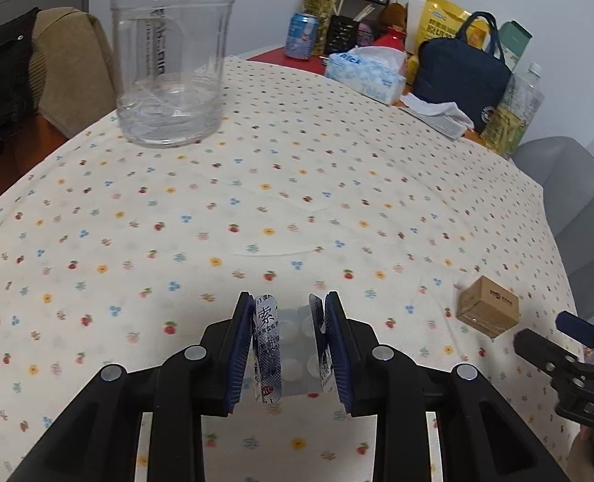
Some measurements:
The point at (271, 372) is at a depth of 99 millimeters.
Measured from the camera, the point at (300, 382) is 98 millimeters away.
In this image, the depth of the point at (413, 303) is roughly 196 millimeters.
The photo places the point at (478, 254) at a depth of 249 millimeters.
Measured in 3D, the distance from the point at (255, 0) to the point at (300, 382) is 1088 millimeters.
